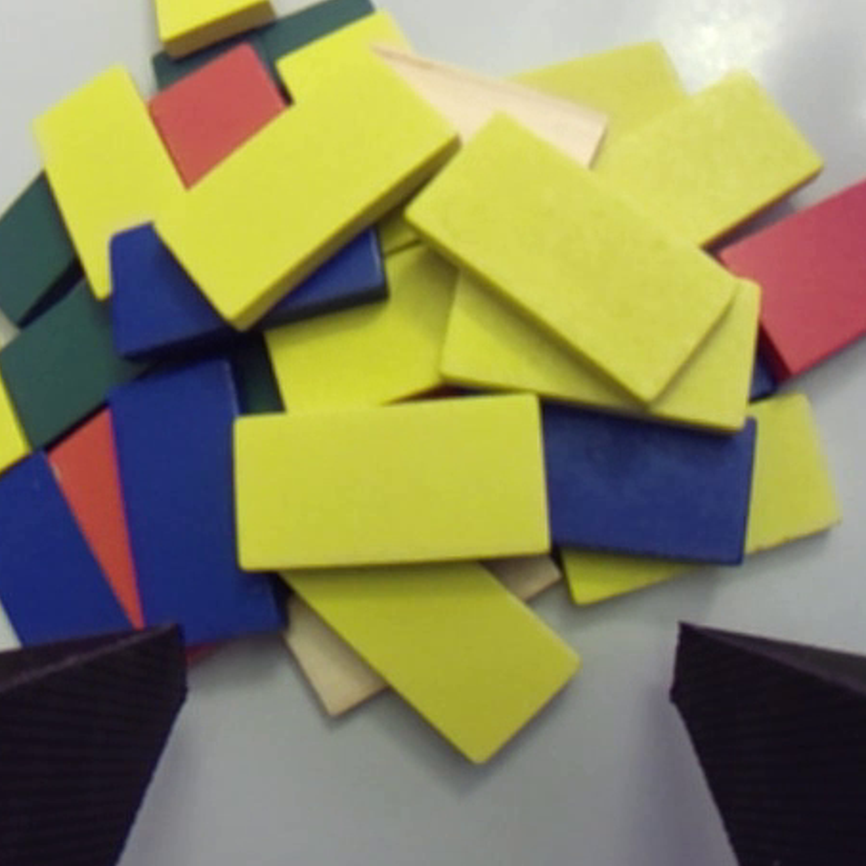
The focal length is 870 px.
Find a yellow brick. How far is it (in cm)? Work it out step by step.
Position in the image: (406, 482)
Opposite edges: (236, 494), (543, 472)
Size in the image = sqrt((543 - 236)**2 + (494 - 472)**2) = 308 px
True size ~ 4.2 cm
Distance = focal length * true size / size in the image = 870 * 4.2 / 308 = 11.9 cm
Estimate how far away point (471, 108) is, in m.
0.124
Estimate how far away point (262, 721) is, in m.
0.129
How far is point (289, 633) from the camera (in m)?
0.126
